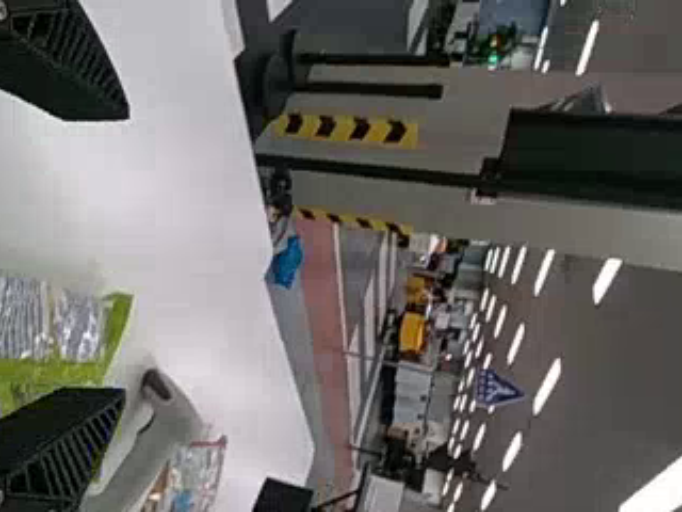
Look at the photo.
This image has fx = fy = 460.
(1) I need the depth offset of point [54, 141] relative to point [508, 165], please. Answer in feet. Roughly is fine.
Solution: -4 ft
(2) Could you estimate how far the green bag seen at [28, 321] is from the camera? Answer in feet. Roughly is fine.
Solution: 1 ft
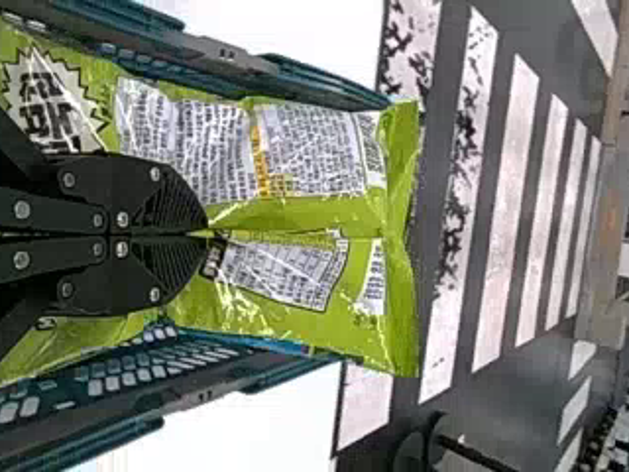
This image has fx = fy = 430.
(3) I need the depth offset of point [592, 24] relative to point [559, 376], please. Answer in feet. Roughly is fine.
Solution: -3 ft
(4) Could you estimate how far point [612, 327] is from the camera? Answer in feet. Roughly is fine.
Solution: 18 ft
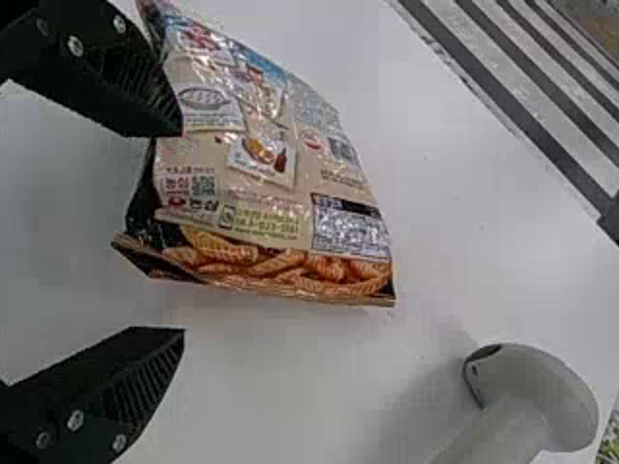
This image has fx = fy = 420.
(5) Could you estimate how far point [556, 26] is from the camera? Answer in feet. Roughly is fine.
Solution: 15 ft
